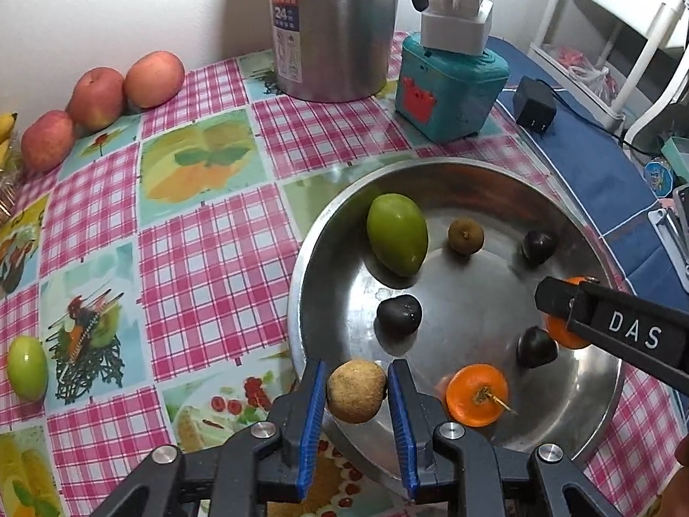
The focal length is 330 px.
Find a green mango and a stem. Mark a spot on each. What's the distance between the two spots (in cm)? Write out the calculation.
Green mango: pixel (397, 234), depth ≈ 19.7 cm
Stem: pixel (497, 401), depth ≈ 15.6 cm
Offset across the image ≈ 10.6 cm
Depth offset = 19.7 − 15.6 = 4.1 cm
Distance = √(offset across the image² + depth offset²) = √(10.6² + 4.1²) = 11.4 cm
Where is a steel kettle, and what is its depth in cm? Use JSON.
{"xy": [334, 1], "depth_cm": 20.2}
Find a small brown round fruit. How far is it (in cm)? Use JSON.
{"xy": [356, 390], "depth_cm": 11.0}
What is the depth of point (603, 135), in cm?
32.8
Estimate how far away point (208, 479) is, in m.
0.060
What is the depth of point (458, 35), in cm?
18.2
